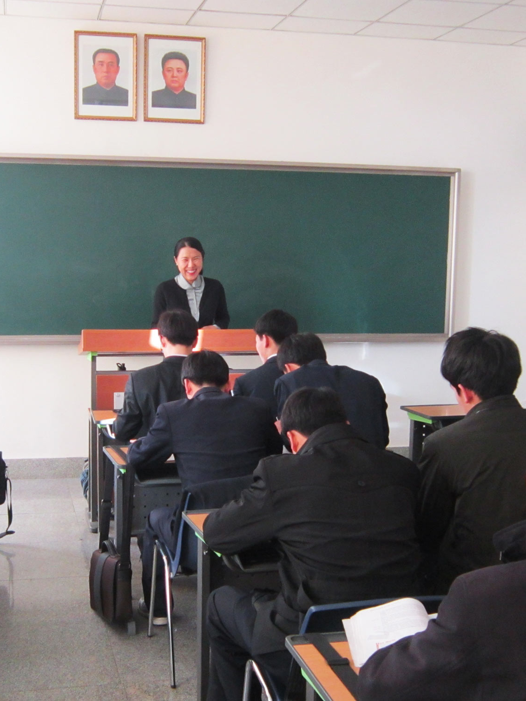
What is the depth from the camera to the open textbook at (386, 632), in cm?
144.4
